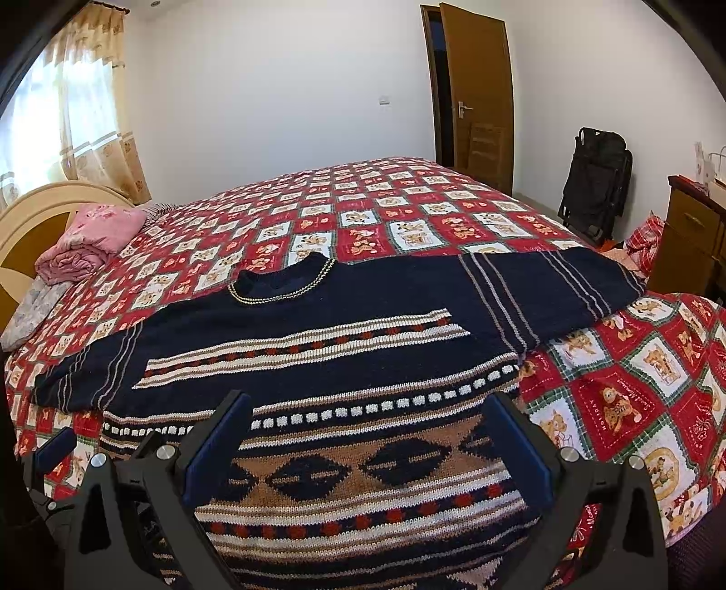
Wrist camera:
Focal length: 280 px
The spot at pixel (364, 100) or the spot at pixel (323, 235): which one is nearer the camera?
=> The spot at pixel (323, 235)
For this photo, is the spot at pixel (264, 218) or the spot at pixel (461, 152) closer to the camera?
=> The spot at pixel (264, 218)
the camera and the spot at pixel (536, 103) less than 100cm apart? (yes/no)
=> No
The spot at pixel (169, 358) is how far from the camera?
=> 28.4cm
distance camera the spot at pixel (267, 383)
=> 25.1cm
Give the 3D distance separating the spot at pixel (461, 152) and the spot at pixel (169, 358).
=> 246.6cm
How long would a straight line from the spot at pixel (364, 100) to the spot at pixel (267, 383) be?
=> 237.6cm
